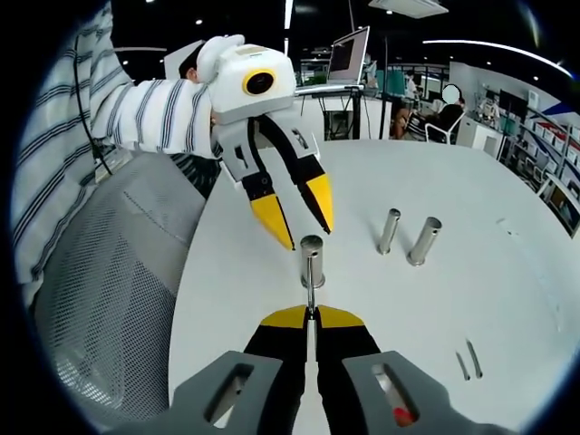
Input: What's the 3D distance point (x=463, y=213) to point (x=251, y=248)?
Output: Just about 0.380 m.
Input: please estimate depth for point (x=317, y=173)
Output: Around 0.161 m.
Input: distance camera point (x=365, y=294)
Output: Depth: 0.190 m.
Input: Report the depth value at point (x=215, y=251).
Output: The camera is 0.250 m from point (x=215, y=251).
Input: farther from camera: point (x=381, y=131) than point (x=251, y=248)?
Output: Yes
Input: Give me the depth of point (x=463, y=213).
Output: It's about 0.271 m away.
